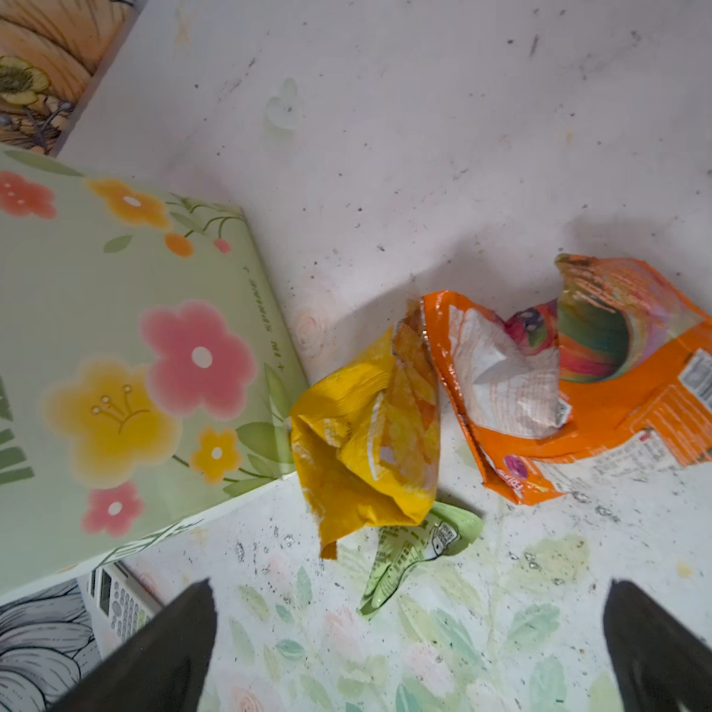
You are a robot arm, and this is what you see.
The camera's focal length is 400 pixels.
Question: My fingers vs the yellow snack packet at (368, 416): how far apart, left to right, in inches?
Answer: 0.8 in left

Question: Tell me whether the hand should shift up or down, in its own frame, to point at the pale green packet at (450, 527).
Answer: down

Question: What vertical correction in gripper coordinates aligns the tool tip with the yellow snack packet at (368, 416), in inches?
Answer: 0.8 in down

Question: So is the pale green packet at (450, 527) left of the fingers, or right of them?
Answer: right

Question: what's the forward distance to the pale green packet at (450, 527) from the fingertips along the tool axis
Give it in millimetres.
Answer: about 132 mm

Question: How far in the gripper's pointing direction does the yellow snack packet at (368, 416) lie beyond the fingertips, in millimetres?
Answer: about 112 mm

